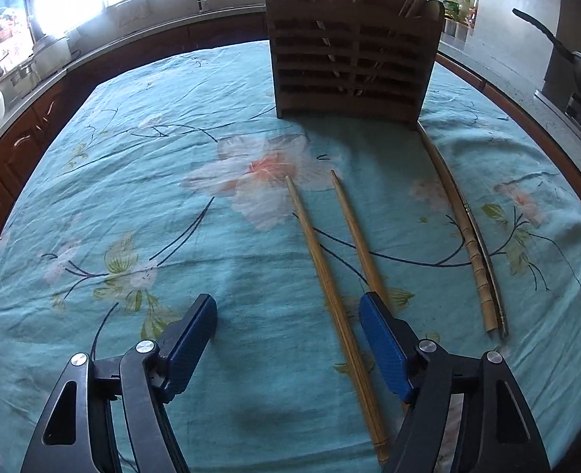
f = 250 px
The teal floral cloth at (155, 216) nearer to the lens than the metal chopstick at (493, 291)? nope
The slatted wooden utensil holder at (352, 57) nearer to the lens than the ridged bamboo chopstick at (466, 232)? nope
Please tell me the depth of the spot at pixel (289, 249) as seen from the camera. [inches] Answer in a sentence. In this image, the depth of the spot at pixel (289, 249) is roughly 5.6 inches.
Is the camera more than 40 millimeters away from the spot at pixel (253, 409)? yep
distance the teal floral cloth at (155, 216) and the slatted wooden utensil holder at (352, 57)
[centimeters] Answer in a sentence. distance from the teal floral cloth at (155, 216) to the slatted wooden utensil holder at (352, 57) is roughly 19.9 centimeters
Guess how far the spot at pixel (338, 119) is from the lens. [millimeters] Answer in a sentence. From where the picture was taken, the spot at pixel (338, 119) is about 220 millimeters away.
